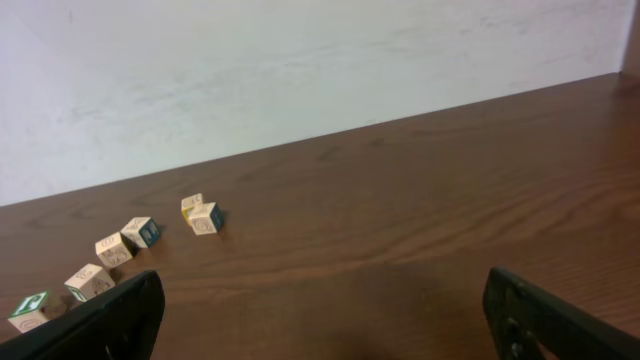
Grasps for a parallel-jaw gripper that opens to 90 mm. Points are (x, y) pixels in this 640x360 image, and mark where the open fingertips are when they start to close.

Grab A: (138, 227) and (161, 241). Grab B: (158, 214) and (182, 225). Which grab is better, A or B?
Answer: A

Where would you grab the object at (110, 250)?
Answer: [[97, 259], [164, 230]]

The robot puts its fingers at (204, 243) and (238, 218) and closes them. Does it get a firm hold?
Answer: No

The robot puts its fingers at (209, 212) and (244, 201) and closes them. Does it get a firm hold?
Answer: No

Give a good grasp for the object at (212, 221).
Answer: [[179, 220], [227, 219]]

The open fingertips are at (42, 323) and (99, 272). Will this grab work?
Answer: No

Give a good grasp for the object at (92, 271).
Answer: [[65, 316], [118, 266]]

